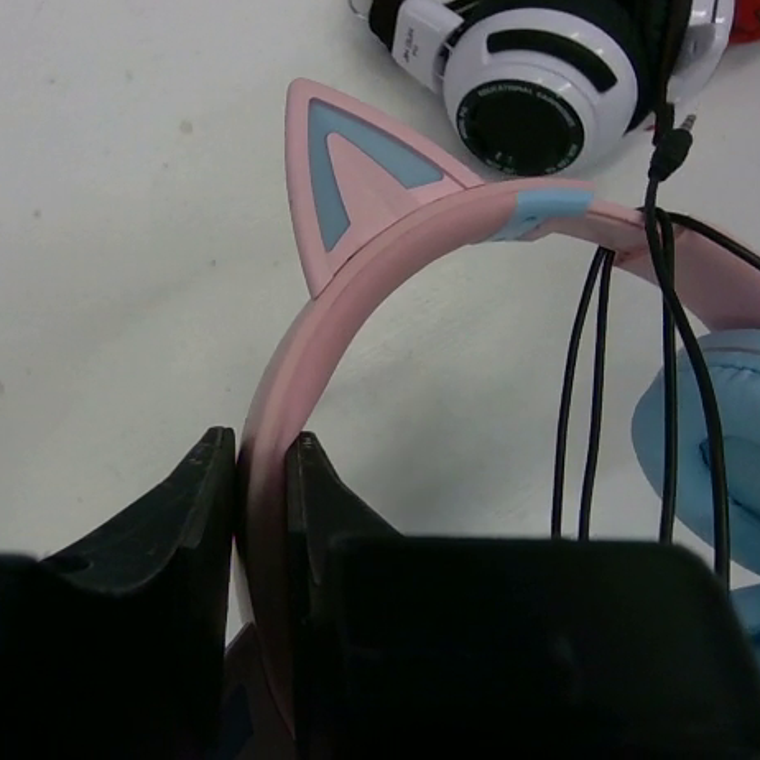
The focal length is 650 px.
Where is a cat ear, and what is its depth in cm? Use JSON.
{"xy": [359, 168], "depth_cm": 14.6}
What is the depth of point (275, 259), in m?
0.362
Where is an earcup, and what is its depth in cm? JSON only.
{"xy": [759, 366], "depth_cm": 16.9}
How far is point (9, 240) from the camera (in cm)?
35.2
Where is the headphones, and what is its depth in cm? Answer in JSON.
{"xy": [553, 68], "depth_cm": 29.5}
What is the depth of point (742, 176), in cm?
39.2
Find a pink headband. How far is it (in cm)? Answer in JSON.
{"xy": [382, 201], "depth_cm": 14.4}
